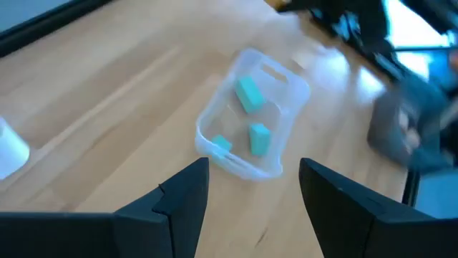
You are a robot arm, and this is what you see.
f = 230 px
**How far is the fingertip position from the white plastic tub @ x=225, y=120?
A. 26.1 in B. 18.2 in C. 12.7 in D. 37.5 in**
C

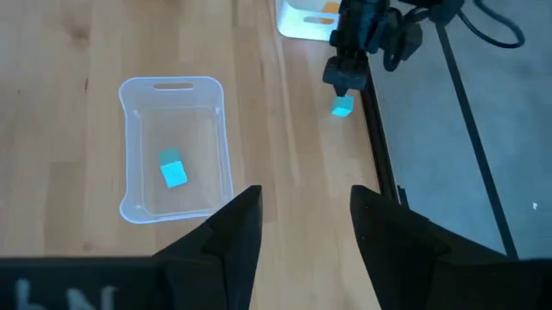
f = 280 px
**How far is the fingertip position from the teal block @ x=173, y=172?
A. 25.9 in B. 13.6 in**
B

